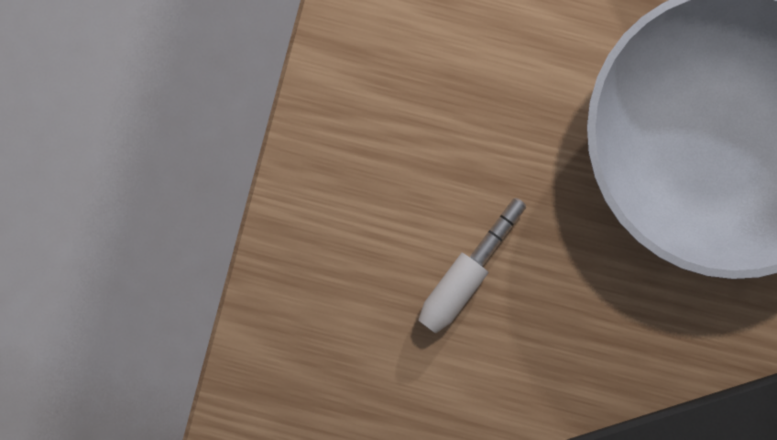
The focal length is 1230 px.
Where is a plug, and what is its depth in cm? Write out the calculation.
Position in the image: (466, 273)
Opposite edges: (427, 326), (521, 201)
Size in pixels = √((521 − 427)² + (326 − 201)²) = 156 px
Physical size ≈ 6.1 cm
Distance = focal length × physical size / size in pixels = 1230 × 6.1 / 156 = 48.1 cm
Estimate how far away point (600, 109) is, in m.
0.47
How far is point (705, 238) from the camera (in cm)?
47.6
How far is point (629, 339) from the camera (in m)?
0.49
